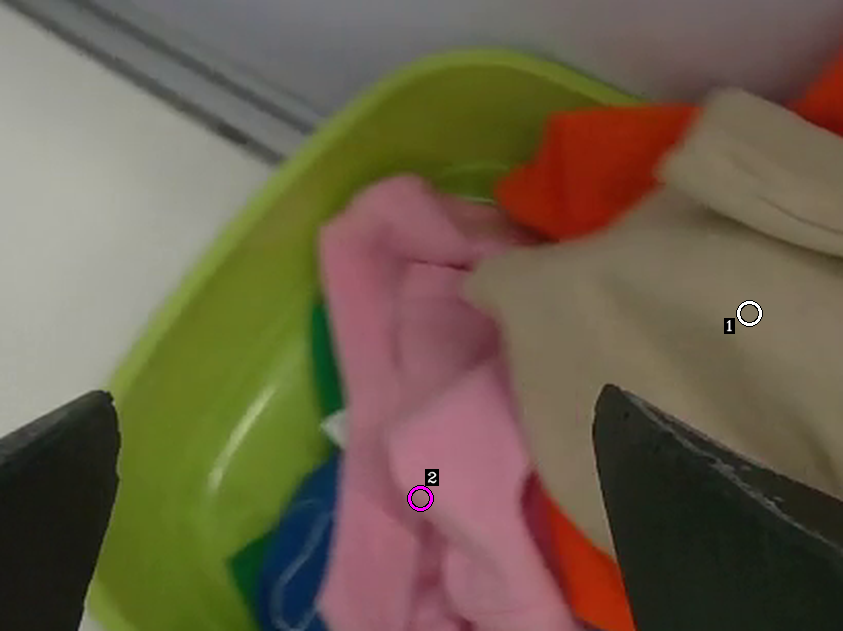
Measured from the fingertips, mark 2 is 12cm away.
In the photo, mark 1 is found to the right of the gripper.
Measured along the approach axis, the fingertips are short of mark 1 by 5cm.
